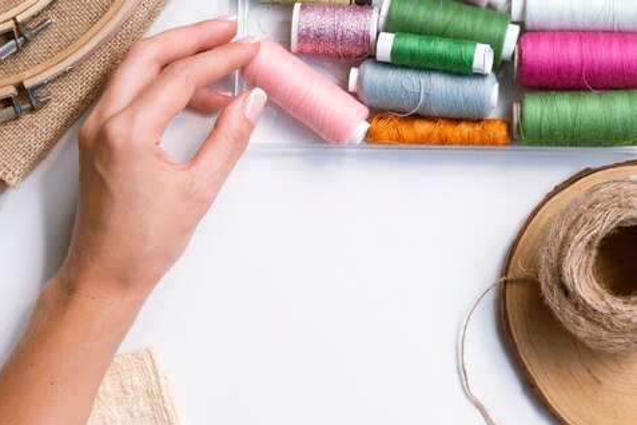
**Question:** the depth at the pink thread spool @ (307, 95)?
A. 135 centimetres
B. 73 centimetres
C. 252 centimetres
D. 39 centimetres
**Answer:** B

**Question:** Let me check the distance from the spool of sewing thread @ (425, 91) to the orange thread spool @ (437, 131). Round it.
**Answer:** 2 centimetres

**Question:** Tell me if the orange thread spool @ (437, 131) is nearer to the camera than 33 centimetres.
A. No
B. Yes
**Answer:** A

